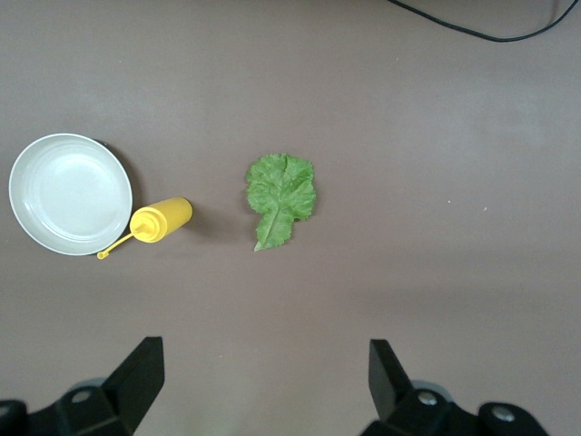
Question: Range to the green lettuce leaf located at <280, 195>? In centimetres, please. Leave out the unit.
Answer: 56.8

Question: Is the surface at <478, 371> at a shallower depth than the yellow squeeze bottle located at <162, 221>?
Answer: No

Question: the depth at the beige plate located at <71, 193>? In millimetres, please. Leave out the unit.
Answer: 583

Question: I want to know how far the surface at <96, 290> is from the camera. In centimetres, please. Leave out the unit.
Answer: 61.6

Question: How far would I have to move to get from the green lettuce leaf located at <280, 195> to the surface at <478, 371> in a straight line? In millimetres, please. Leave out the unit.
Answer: 492

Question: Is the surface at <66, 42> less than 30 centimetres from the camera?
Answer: No

